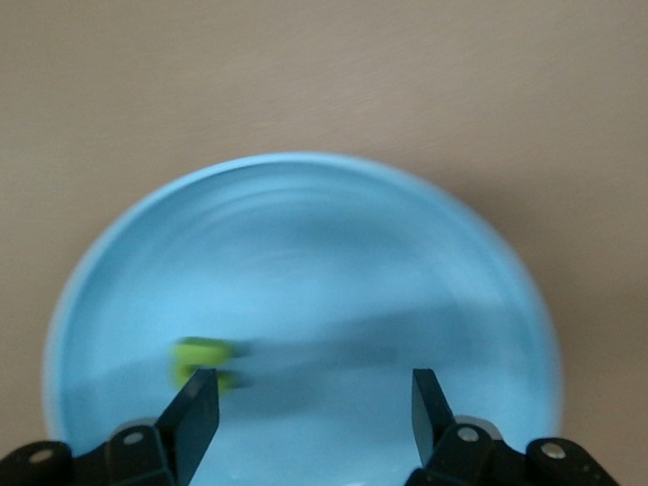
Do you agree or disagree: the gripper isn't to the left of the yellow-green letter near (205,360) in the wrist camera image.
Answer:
agree
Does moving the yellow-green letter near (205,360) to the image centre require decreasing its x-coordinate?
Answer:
no
